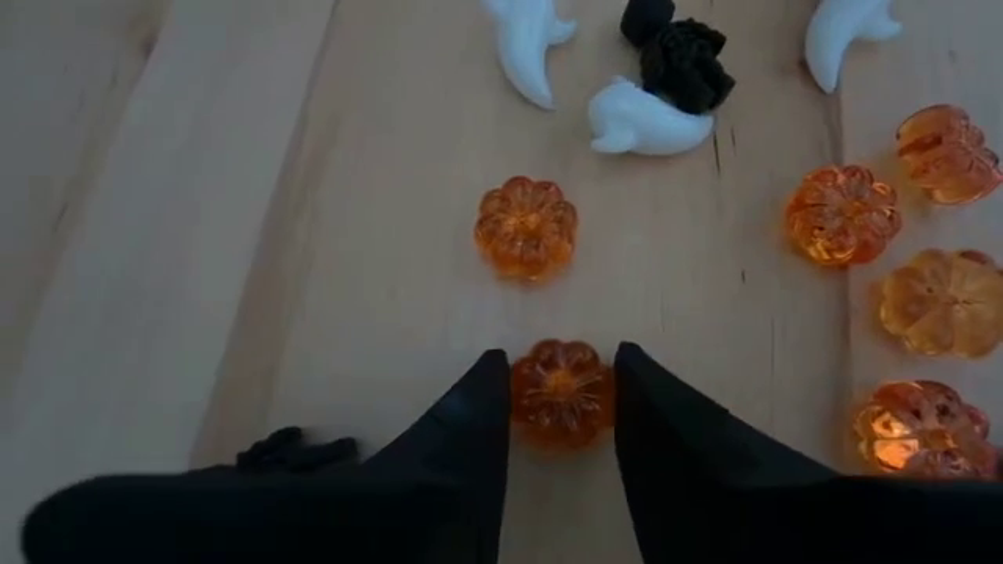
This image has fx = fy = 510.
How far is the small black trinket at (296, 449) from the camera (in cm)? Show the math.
Actual span ≈ 2.0 cm
Opposite edges: (248, 449), (358, 449)
Span in the image = 358 - 248 = 110 px
Distance from the camera = focal length · actual span / span in the image = 510 · 2.0 / 110 = 9.3 cm
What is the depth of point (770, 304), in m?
0.113
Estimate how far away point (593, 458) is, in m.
0.104
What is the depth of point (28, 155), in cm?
12.3
